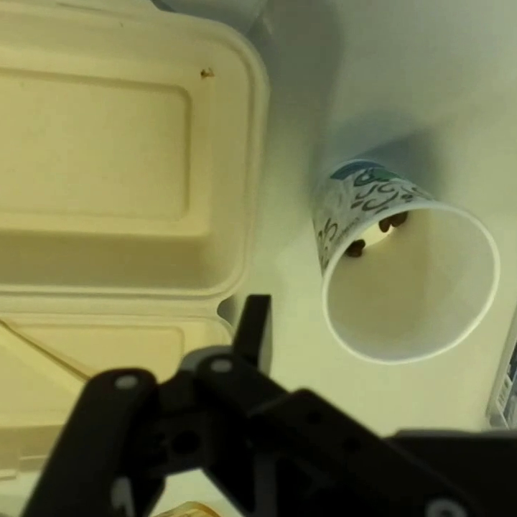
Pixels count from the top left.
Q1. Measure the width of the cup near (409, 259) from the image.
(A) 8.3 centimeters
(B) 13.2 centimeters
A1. A

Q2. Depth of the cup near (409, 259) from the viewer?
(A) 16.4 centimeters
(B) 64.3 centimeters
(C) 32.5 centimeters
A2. C

